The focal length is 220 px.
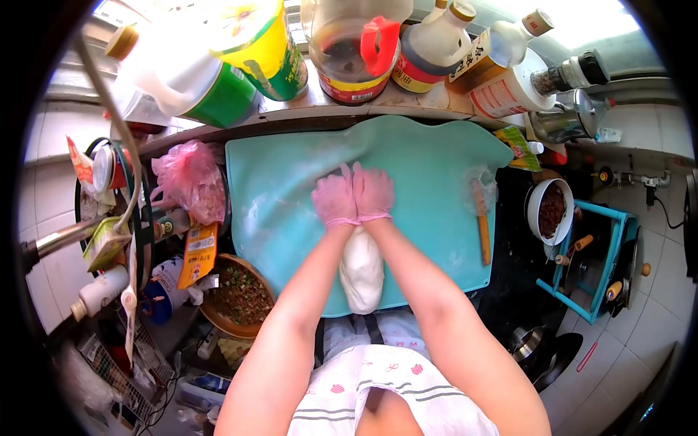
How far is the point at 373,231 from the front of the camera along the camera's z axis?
0.446 m

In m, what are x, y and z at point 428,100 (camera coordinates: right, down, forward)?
(0.120, -0.227, 0.345)

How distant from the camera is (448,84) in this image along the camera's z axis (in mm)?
338

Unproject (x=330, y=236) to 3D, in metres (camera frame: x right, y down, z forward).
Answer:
(-0.060, 0.019, 0.418)

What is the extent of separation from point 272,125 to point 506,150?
50.7cm

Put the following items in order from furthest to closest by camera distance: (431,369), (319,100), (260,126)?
(260,126) → (319,100) → (431,369)

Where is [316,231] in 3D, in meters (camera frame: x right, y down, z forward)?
(-0.106, 0.011, 0.512)

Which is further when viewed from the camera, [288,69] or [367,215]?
[367,215]

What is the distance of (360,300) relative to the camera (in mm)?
509

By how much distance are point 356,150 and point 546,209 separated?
0.485 meters

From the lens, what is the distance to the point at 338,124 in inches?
16.79

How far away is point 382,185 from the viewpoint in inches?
18.00

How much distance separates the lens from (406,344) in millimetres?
523

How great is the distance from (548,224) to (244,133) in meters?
0.756

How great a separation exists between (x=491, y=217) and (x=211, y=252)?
70.9 cm

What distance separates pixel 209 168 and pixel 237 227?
16.3 cm

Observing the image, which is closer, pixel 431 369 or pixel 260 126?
pixel 431 369

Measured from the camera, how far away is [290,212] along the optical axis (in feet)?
1.620

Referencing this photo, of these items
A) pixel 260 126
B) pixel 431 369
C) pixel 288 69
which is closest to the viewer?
pixel 288 69

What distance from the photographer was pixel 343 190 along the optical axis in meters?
0.443

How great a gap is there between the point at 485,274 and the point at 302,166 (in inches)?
22.82

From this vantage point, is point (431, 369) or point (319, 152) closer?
point (431, 369)

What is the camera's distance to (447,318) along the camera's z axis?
29.4 cm
